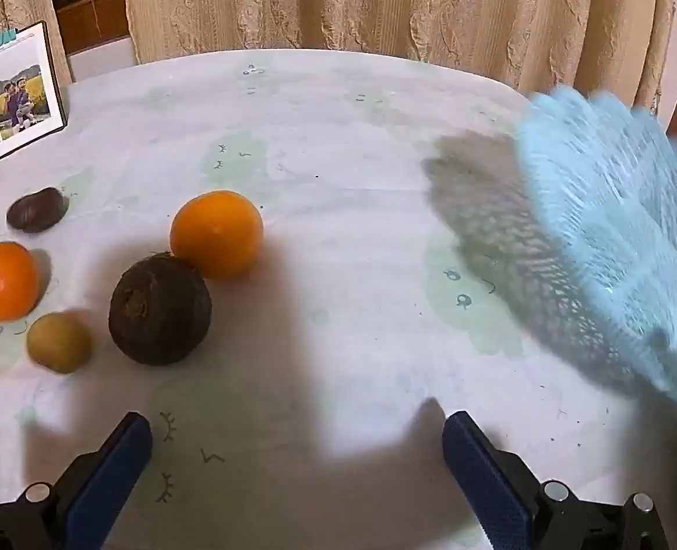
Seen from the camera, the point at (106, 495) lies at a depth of 2.4 inches.
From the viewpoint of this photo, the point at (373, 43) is 23.9 inches away.
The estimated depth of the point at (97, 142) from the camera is 9.8 inches.
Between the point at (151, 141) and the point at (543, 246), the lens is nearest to the point at (543, 246).
